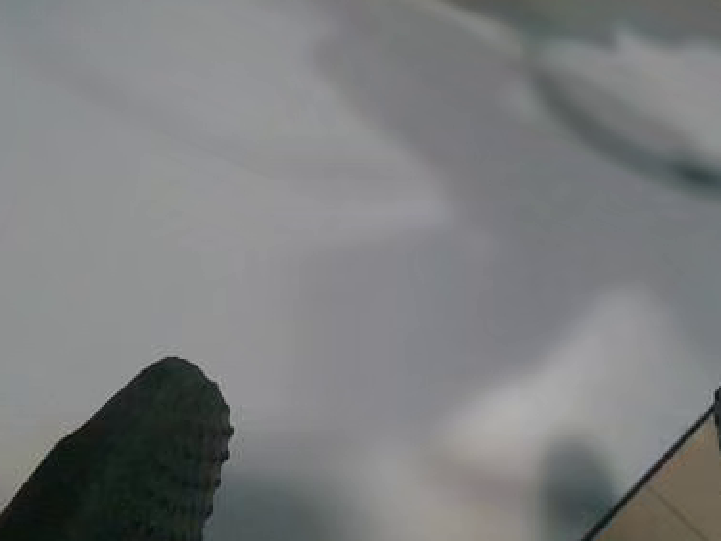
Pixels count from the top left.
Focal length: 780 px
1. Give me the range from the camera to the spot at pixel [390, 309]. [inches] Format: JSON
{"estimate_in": 6.6}
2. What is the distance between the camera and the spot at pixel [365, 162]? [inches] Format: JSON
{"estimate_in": 7.8}
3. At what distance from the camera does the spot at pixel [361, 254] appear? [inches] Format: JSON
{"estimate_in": 7.0}
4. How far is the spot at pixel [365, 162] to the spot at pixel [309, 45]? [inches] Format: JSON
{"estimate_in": 2.0}
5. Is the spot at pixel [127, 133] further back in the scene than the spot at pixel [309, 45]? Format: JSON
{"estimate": false}
